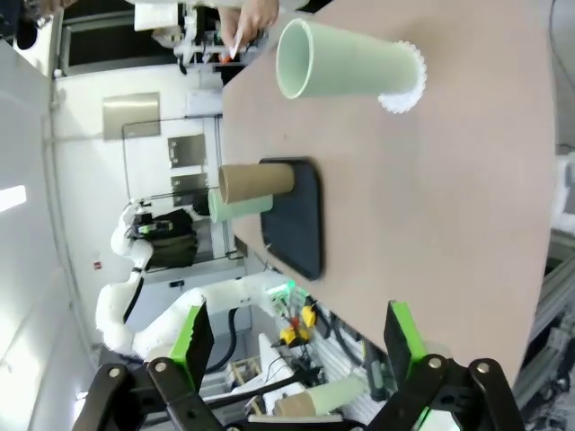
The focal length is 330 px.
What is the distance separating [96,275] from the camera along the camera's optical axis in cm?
404.2

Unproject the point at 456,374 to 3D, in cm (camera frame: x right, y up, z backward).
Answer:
(5.5, -4.8, -8.9)

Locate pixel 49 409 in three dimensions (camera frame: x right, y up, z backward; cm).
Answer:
(-225.3, -171.0, -211.2)

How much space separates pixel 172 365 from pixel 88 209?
4.645 meters

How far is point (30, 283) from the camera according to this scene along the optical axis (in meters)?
2.525

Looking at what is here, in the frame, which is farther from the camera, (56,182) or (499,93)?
(56,182)

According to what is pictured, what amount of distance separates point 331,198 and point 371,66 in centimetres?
30.4

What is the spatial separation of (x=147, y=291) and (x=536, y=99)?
14.778 ft

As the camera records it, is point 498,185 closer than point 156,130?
Yes

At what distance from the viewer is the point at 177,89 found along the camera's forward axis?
405.2cm

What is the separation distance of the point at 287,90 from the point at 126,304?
3.633ft

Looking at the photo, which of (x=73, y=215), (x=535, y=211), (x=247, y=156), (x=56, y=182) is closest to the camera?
(x=535, y=211)

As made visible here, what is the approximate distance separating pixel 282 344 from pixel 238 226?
1.544 feet

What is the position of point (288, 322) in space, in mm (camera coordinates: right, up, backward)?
(0, -349, -1161)

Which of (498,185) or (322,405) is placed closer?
(498,185)

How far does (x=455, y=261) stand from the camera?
353 millimetres

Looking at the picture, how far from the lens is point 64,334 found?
3158mm

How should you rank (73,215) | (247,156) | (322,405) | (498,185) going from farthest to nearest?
(73,215), (247,156), (322,405), (498,185)

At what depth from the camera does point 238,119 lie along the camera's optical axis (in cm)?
103.8

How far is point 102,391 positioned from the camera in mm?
80

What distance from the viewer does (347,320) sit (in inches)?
23.75

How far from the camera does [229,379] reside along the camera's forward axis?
363.9cm

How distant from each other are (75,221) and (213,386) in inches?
113.51
